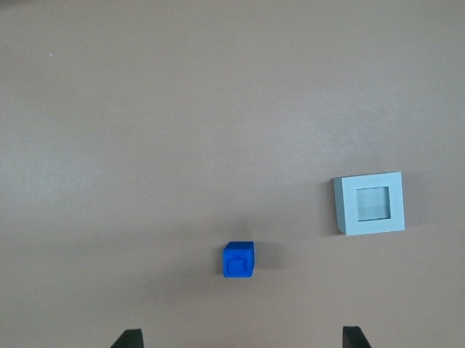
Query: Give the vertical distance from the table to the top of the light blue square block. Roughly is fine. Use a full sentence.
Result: The top of the light blue square block is 78 millimeters above the table.
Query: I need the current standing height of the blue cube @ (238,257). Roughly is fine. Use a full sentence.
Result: The blue cube @ (238,257) stands 73 millimeters high.
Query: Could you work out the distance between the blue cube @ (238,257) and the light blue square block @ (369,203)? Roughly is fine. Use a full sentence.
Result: distance from the blue cube @ (238,257) to the light blue square block @ (369,203) is roughly 221 millimeters
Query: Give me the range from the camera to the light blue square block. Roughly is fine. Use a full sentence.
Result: The depth at the light blue square block is 520 millimeters.
